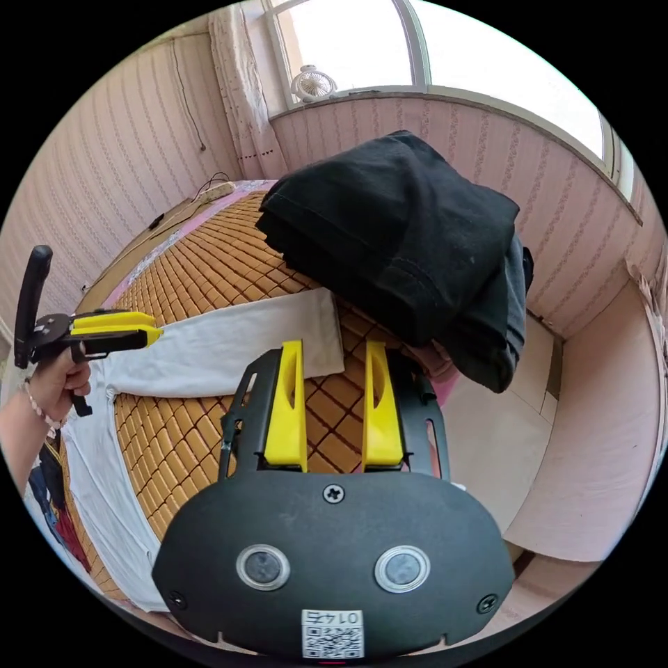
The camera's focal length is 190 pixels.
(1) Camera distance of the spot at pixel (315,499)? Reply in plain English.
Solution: Seen from the camera, the spot at pixel (315,499) lies at a depth of 4.2cm.
